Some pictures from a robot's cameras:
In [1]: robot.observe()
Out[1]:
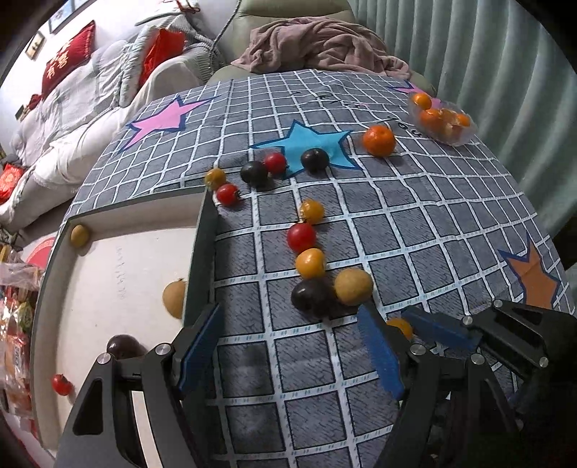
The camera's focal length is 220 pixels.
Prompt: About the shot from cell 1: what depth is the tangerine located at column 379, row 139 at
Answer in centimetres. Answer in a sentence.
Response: I'd estimate 21.3 cm.

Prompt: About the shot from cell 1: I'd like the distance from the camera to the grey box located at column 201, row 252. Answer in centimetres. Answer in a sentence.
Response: I'd say 14.8 cm.

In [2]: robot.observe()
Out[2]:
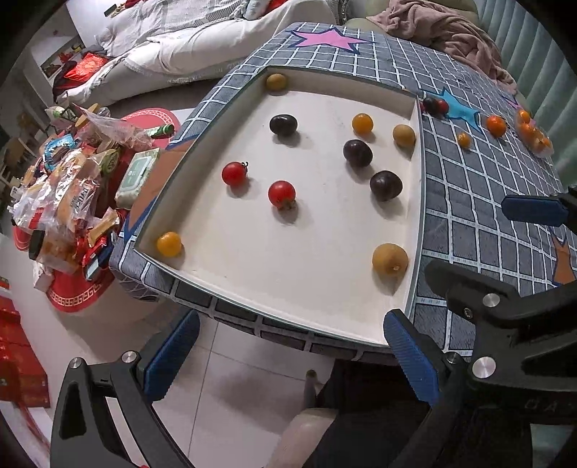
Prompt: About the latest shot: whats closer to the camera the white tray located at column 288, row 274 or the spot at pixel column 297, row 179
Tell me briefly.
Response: Should be the white tray located at column 288, row 274.

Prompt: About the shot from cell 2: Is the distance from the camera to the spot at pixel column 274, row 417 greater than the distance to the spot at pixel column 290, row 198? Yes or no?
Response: yes

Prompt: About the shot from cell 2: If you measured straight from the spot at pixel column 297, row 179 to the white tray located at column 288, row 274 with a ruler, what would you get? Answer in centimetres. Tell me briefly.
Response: Approximately 8.6 cm.

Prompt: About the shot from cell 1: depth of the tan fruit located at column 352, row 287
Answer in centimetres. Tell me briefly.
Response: 13.3 cm, roughly.

